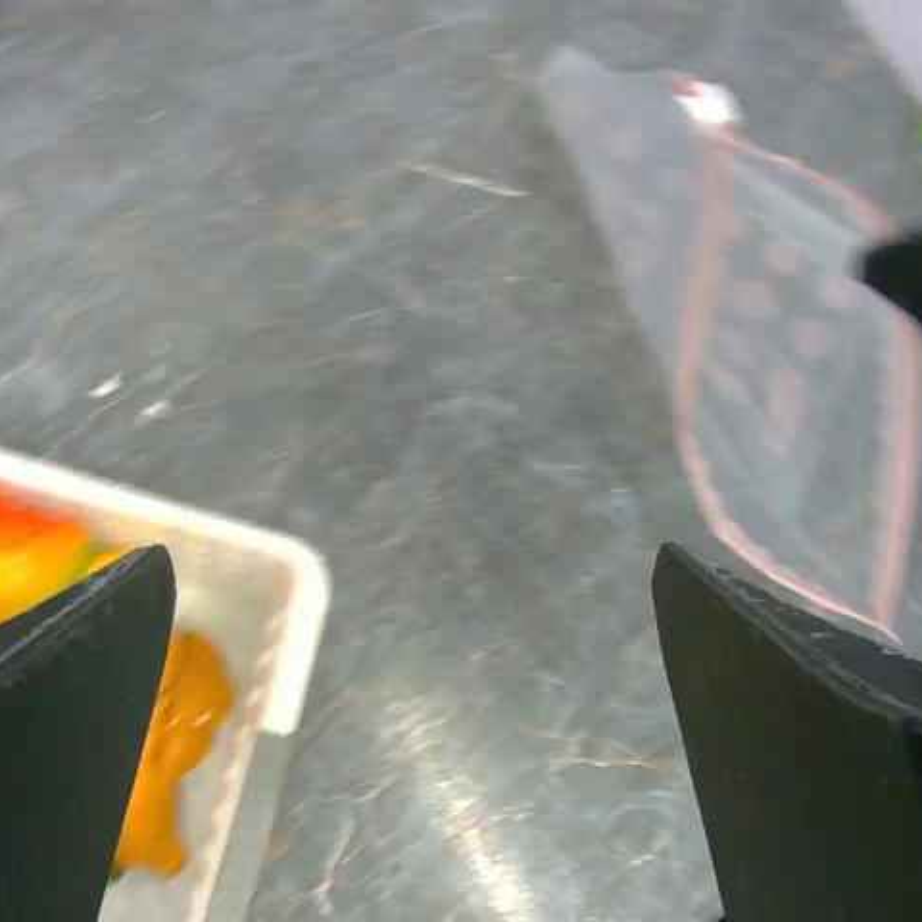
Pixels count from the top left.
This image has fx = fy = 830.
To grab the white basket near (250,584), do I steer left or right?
left
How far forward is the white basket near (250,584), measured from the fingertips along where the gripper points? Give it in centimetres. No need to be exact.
10 cm
